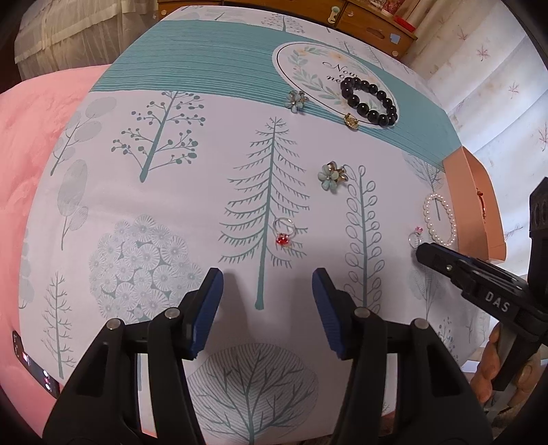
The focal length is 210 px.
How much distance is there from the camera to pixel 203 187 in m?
0.149

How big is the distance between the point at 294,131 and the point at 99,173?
0.180 meters

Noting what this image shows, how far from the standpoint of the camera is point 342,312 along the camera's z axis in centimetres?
7.5

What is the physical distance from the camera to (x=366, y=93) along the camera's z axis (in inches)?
9.51

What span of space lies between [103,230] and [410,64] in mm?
1096

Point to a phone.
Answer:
(31, 366)

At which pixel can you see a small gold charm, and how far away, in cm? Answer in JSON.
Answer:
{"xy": [350, 120], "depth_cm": 20.1}

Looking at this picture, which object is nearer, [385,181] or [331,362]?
[331,362]

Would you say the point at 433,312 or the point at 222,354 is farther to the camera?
the point at 433,312

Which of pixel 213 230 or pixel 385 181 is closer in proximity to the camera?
pixel 213 230

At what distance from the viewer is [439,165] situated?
0.770 feet

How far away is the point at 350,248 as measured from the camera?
15.8 centimetres

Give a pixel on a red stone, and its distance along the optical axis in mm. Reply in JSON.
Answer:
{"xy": [283, 232], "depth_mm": 150}

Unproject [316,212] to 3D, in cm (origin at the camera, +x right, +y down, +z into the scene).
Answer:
(3.8, -0.2, 16.1)

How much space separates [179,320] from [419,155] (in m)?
0.312

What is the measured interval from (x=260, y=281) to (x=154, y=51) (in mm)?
319

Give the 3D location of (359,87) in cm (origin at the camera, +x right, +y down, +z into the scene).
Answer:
(13.0, -18.2, 23.7)

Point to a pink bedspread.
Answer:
(27, 136)

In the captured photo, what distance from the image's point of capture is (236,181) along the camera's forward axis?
0.510 feet

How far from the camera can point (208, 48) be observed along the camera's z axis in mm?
209

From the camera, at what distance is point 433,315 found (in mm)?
155
